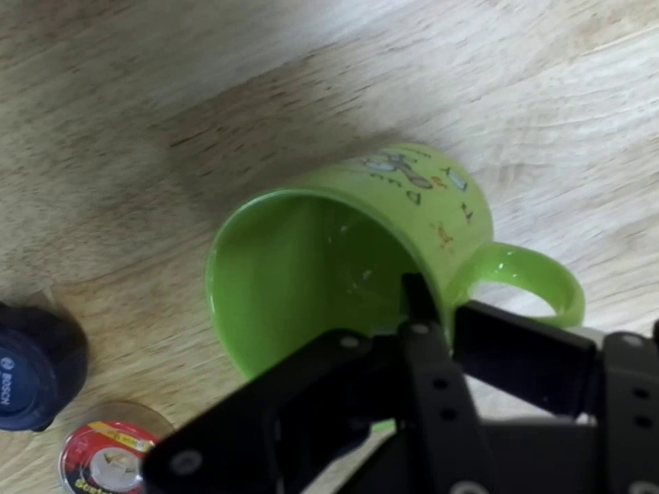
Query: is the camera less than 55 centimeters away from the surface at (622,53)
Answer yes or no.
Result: yes
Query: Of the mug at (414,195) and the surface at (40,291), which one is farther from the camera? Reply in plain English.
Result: The surface at (40,291), it's more distant.
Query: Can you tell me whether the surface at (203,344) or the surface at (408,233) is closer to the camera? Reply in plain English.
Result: That's the surface at (408,233).
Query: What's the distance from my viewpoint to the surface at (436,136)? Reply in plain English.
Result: Around 24.4 centimeters.
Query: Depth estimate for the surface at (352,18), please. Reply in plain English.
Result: 23.2 centimeters or so.
